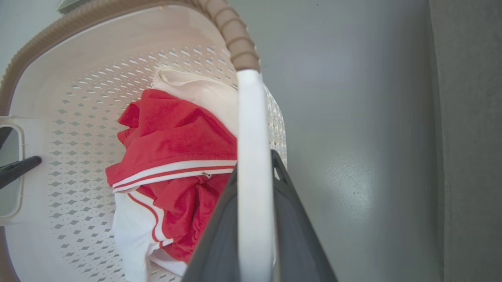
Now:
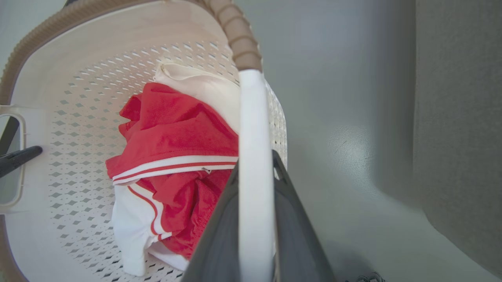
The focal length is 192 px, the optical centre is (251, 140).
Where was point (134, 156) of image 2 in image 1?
moved
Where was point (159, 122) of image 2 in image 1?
moved
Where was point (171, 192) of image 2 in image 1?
moved
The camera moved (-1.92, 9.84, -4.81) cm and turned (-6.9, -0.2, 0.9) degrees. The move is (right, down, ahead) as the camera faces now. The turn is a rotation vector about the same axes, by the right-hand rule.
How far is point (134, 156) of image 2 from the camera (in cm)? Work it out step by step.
In image 1: it moved, so can't triangulate
Depth by eye ≈ 16.9 cm
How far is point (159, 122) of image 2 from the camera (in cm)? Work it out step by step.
In image 1: it moved, so can't triangulate
Depth by eye ≈ 17.6 cm
